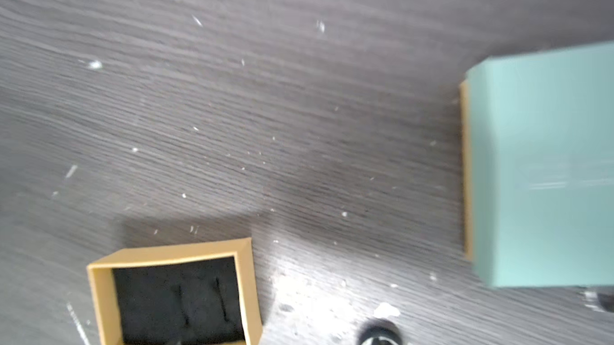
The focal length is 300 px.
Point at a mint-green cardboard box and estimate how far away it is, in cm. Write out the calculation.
Position in the image: (558, 110)
Endpoints: (560, 49), (560, 286)
Apparent size = 286 - 49 = 237 px
Actual size ≈ 7.7 cm
Depth = focal length × actual size / apparent size = 300 × 7.7 / 237 = 9.7 cm
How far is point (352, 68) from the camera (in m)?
0.140
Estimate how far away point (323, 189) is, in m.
0.148
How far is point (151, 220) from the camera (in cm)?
16.7
